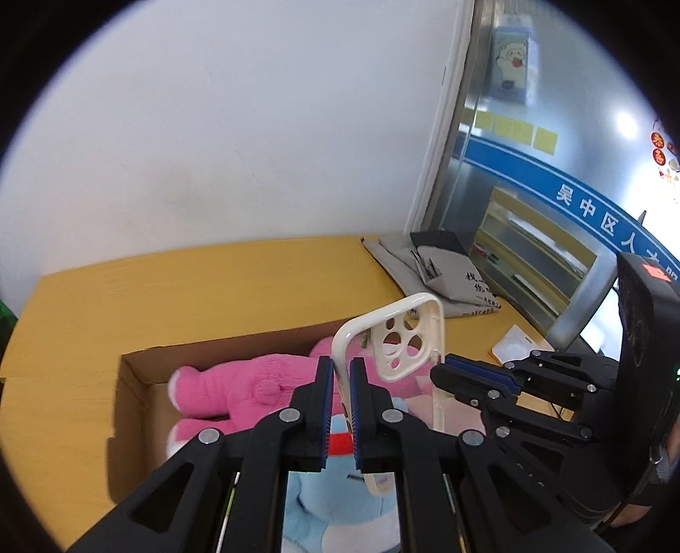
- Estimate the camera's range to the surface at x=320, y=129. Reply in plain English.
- The camera's distance to the surface at x=320, y=129 comes out to 56.8 cm.
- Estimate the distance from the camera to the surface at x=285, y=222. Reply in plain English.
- The surface at x=285, y=222 sits 69.5 cm from the camera.
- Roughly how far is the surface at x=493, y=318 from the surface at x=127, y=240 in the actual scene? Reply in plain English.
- distance from the surface at x=493, y=318 to the surface at x=127, y=240 is roughly 97.8 cm
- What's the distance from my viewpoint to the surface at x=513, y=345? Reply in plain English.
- The depth at the surface at x=513, y=345 is 49.8 cm.
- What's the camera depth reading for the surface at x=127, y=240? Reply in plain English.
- Along the camera's viewing axis, the surface at x=127, y=240 is 50.2 cm out.
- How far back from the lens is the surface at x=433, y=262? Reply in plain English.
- By my estimate, the surface at x=433, y=262 is 58.5 cm from the camera.
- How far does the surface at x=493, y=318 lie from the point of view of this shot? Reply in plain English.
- The surface at x=493, y=318 sits 58.6 cm from the camera.
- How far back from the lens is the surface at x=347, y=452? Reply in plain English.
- From the lens, the surface at x=347, y=452 is about 14.9 cm away.
